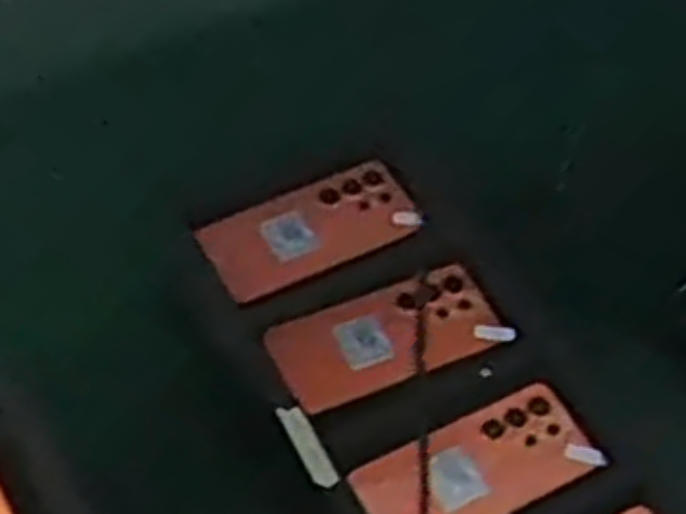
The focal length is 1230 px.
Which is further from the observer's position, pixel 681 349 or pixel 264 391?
pixel 681 349

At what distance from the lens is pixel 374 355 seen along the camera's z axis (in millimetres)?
862

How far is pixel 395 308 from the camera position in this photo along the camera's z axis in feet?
2.904

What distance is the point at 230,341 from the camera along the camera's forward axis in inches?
33.42

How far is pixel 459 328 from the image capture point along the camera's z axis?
881mm

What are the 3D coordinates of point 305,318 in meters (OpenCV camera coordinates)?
(-0.027, 0.044, 0.876)

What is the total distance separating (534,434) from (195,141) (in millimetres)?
971

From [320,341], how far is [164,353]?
0.111 meters

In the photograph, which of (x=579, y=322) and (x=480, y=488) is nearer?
(x=480, y=488)

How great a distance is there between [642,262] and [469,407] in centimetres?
17.5

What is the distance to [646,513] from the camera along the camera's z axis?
79.9 cm

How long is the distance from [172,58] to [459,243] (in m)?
0.800

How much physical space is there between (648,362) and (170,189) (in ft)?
3.018

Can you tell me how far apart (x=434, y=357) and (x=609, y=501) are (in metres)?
0.156

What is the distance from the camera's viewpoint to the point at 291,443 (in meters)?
0.813

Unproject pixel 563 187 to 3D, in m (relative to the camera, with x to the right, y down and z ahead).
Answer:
(0.162, -0.051, 0.906)

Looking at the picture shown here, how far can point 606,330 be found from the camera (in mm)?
949

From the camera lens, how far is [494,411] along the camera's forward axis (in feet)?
2.768

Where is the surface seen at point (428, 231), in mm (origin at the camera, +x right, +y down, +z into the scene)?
(66, -19, 942)

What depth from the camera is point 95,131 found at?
5.130 ft

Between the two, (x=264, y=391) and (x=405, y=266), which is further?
(x=405, y=266)
